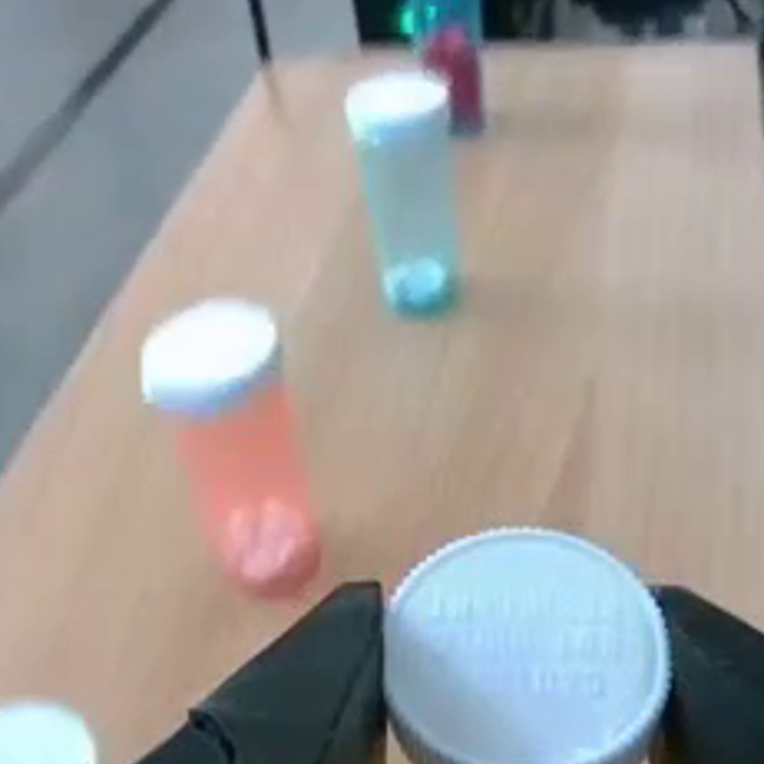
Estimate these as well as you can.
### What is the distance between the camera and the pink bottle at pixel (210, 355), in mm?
204

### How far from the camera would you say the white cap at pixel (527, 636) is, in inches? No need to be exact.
4

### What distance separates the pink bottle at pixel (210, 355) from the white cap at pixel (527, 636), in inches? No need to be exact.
5

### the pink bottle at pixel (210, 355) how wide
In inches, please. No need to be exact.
1

